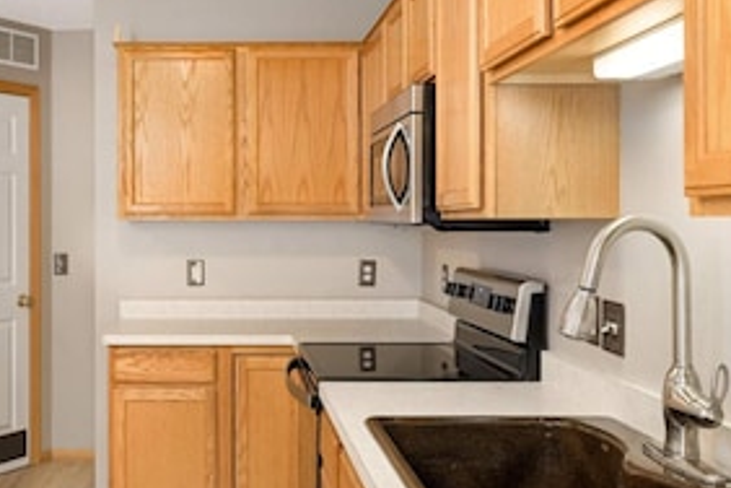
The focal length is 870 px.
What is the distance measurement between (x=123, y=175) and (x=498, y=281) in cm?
182

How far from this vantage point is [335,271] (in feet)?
13.8

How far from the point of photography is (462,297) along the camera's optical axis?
10.5 ft

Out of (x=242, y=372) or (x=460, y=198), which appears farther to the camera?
(x=242, y=372)

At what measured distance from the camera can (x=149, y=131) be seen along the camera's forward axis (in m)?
3.79

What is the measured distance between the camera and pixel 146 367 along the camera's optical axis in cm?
357

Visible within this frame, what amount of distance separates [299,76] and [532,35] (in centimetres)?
223

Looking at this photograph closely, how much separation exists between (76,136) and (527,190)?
337cm

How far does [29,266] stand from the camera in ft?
15.4

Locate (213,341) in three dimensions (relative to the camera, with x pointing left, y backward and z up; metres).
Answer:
(0.64, -3.58, -0.41)

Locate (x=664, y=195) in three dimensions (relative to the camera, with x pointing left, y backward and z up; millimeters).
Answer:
(-639, -2018, 107)

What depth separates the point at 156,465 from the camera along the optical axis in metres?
3.59

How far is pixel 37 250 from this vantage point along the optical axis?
472cm

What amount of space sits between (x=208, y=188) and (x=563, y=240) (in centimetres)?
179

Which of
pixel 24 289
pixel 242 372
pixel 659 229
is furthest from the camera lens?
pixel 24 289

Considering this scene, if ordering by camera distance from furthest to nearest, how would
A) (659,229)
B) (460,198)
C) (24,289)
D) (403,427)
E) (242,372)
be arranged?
(24,289)
(242,372)
(460,198)
(403,427)
(659,229)

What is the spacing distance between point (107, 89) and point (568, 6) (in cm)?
282

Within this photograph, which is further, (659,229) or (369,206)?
(369,206)

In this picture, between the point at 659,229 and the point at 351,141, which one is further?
the point at 351,141

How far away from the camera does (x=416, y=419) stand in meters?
2.09

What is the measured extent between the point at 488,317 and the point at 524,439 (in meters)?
0.87

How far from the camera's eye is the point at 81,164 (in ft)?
15.8

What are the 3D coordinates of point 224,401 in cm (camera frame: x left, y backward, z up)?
(60, -360, -66)
